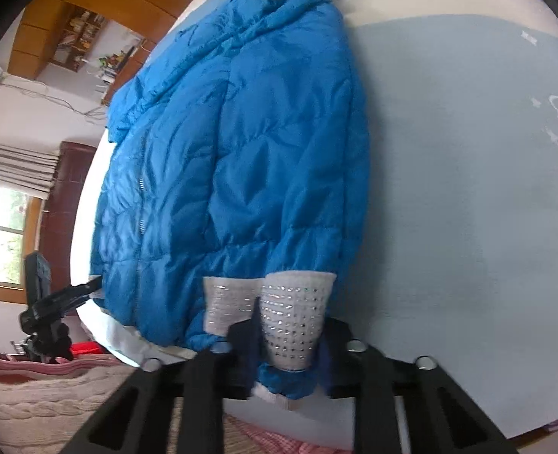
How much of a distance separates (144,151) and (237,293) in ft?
0.717

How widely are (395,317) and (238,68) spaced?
23.0cm

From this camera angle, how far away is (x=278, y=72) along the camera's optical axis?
14.4cm

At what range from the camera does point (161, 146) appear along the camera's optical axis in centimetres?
20.6

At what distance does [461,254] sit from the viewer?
0.308 ft

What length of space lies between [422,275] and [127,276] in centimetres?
28.1

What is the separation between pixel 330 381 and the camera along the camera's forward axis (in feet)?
0.209

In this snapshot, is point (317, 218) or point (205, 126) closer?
point (317, 218)

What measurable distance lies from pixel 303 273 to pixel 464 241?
0.286 ft

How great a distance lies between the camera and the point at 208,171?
0.165 meters

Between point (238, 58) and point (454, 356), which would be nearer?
point (454, 356)

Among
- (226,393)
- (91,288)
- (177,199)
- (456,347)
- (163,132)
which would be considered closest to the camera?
(226,393)

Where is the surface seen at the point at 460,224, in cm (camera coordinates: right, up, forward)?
(9.6, 0.3, 9.6)

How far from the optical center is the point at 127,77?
1.774m

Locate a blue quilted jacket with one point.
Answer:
(231, 155)

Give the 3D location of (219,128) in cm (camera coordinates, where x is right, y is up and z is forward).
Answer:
(-4.8, 7.8, 16.9)

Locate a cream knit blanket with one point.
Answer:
[40, 395]

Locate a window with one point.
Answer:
(2, 231)

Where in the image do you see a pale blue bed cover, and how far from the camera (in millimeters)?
[459, 174], 100 millimeters

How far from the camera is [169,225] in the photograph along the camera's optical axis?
165mm

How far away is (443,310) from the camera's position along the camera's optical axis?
9.3 cm
